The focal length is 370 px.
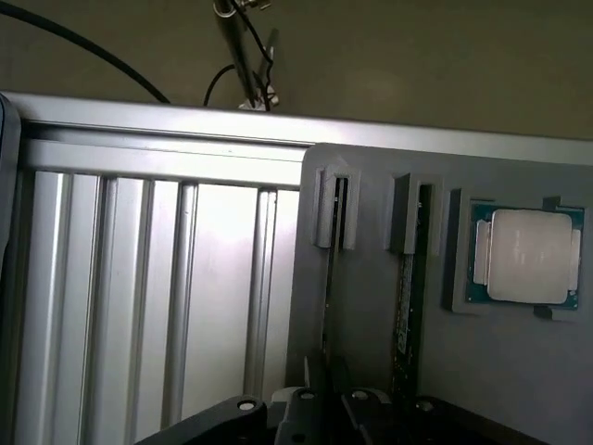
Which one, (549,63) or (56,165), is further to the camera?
(549,63)

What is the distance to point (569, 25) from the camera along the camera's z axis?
108.4 centimetres

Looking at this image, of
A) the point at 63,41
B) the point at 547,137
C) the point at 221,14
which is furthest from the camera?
the point at 63,41

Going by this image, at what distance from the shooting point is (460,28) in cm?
107.0

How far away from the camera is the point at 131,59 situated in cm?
103.7

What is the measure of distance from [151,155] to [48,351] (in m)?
0.109

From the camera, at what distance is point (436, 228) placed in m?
0.152

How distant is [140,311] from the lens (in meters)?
0.182

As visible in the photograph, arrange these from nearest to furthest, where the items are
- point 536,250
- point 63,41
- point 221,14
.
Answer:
point 536,250
point 221,14
point 63,41

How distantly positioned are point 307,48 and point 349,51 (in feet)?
0.407

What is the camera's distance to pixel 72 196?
179 mm

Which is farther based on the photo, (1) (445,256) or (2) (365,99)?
(2) (365,99)

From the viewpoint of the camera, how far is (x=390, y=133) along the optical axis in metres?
0.181

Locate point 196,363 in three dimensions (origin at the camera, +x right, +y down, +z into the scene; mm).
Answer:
(-49, 68, 181)

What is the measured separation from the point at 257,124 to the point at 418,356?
5.15 inches

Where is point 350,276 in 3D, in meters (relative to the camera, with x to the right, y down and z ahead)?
(0.026, 0.024, 0.172)

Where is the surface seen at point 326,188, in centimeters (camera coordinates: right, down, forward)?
(1.3, -1.6, 15.2)

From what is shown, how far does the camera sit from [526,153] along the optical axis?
0.181 metres

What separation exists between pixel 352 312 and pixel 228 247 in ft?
0.224

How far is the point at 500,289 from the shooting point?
16.2 cm

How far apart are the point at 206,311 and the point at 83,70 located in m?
1.129

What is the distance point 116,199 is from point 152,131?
0.039 m

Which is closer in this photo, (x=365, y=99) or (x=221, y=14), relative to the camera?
(x=221, y=14)
